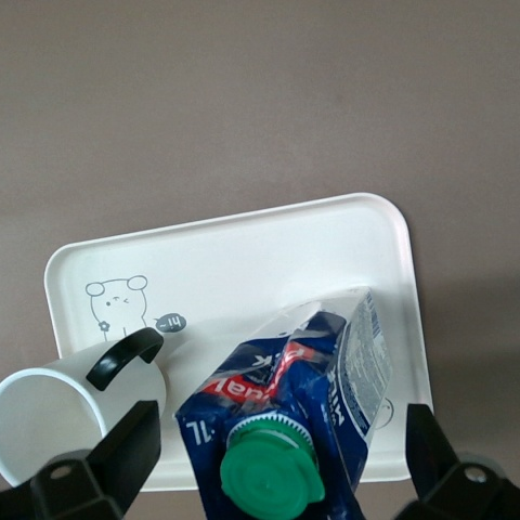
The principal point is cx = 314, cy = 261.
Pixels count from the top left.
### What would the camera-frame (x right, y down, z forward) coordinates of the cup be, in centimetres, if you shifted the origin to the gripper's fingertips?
(-19.2, 5.5, 16.1)

